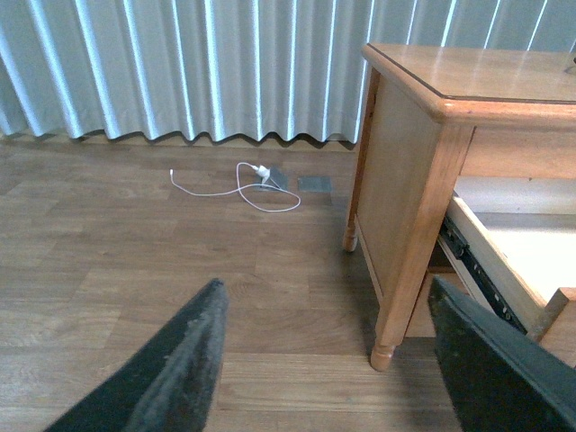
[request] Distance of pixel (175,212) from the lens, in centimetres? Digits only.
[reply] 110
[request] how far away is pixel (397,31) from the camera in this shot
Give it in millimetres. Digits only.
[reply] 1293
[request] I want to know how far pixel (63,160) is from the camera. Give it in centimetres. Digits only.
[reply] 137
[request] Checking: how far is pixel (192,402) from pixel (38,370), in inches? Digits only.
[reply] 30
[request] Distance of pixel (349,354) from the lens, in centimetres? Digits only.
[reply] 71
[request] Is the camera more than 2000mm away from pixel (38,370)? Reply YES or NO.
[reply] NO.
